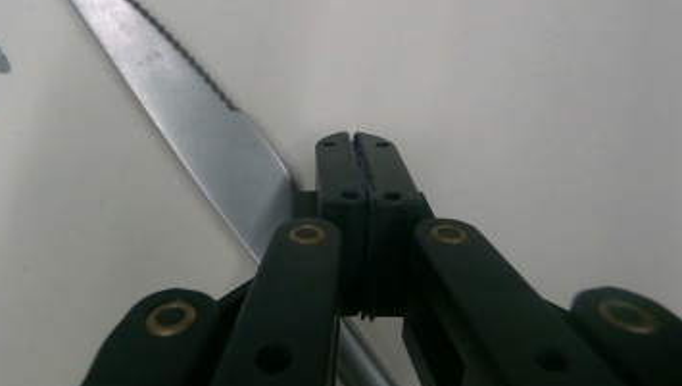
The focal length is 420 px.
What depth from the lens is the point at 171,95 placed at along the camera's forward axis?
0.354 ft

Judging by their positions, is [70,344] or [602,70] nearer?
[70,344]

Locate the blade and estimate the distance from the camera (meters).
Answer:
(194,135), 0.102 meters

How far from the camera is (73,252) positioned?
105 mm

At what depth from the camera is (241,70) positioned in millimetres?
115

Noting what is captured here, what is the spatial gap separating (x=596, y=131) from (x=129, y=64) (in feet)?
0.45

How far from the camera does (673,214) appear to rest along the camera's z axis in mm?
127

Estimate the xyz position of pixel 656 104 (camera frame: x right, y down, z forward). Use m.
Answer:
(0.096, -0.027, 0.130)

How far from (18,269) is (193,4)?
0.08 meters

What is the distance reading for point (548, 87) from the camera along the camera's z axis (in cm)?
12.6

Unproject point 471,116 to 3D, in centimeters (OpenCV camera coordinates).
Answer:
(3.8, -2.2, 12.2)

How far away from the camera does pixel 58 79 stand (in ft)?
0.35

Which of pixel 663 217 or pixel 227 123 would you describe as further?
pixel 663 217

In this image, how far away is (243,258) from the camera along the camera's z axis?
0.347 feet

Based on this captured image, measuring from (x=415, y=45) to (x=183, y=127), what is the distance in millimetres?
70

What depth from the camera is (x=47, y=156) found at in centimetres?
10.6

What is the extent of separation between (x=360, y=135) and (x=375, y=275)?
1.79 inches
